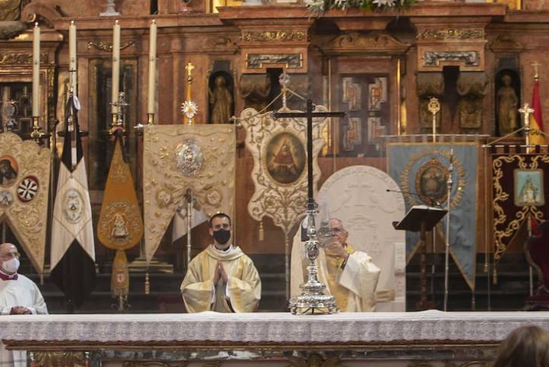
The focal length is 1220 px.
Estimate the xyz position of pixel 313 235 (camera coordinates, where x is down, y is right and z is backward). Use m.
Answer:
(0.38, 0.28, -8.92)

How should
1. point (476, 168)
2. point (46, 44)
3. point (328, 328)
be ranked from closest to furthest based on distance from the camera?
point (328, 328), point (476, 168), point (46, 44)

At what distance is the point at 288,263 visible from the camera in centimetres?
1313

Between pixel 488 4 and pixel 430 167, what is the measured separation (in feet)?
7.25

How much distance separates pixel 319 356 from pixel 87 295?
168 inches

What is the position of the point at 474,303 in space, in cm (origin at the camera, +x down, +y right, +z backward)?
(126, 210, -1269)

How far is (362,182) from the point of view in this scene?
12584 millimetres

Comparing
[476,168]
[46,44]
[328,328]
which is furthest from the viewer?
[46,44]

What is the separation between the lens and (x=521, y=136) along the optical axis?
46.3ft

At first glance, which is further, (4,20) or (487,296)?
(4,20)

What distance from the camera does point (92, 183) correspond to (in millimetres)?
14802

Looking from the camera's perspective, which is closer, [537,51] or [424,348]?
[424,348]

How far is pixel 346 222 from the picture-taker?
12501 mm

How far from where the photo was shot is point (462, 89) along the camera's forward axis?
45.3 ft

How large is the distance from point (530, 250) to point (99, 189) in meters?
5.28

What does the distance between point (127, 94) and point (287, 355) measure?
7155mm

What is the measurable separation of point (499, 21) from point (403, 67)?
1.24 m

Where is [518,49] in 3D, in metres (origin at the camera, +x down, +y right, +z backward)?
(-1.59, 2.90, -14.49)

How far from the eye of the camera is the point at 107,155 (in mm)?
14827

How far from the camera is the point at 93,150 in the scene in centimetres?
1480

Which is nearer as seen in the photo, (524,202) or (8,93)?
(524,202)

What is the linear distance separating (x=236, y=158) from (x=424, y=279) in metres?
3.56

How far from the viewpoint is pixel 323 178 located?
550 inches
